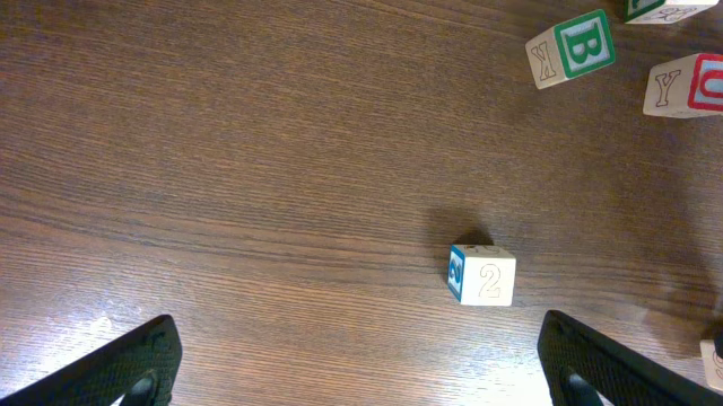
The image puts the number block @ (485, 276) at a depth of 21 cm.
Along the camera's viewing axis, the spot at pixel (173, 122) is 22 cm out.
A straight line from the red-faced cube @ (687, 86) to the number block @ (485, 276) would be 16 cm long.
